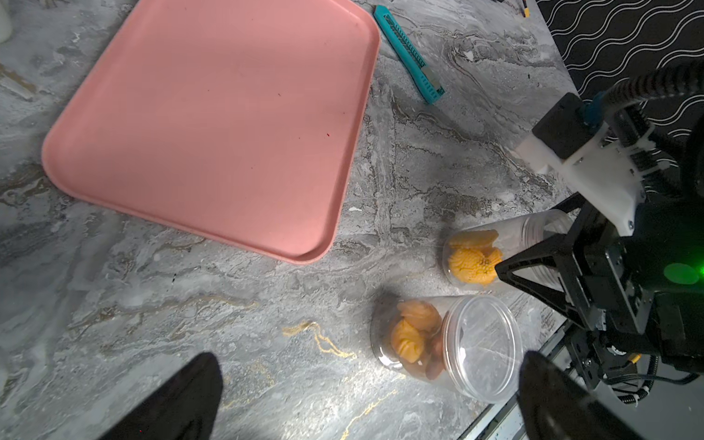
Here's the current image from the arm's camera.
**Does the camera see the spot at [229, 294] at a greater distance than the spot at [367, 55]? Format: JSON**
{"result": false}

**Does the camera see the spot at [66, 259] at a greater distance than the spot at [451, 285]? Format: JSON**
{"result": false}

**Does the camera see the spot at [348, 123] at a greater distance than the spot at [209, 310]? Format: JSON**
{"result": true}

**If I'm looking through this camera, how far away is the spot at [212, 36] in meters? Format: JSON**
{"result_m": 0.294}

